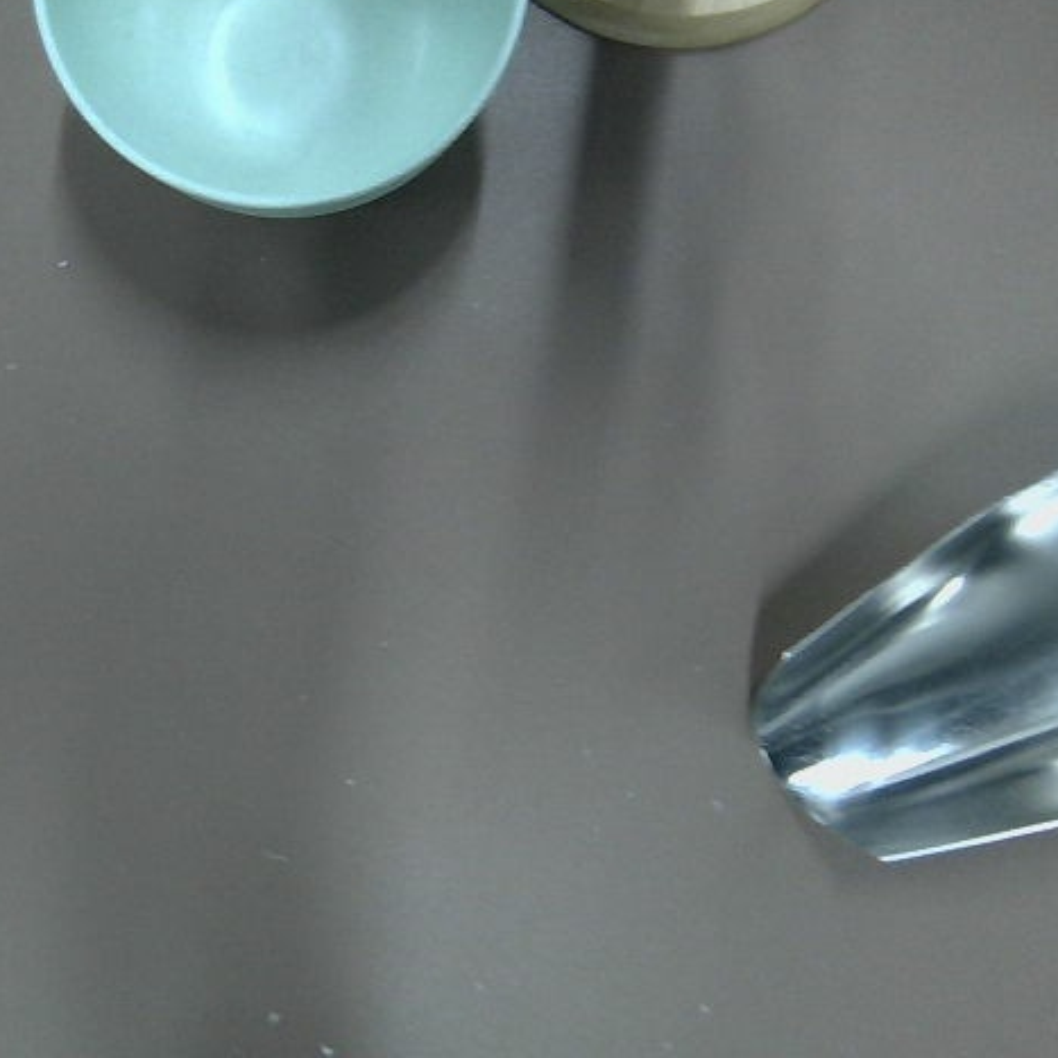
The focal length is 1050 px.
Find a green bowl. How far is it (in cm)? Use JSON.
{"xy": [277, 73], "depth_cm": 33.6}
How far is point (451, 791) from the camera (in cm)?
33.3
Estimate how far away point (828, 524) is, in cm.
33.5
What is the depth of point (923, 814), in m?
0.31
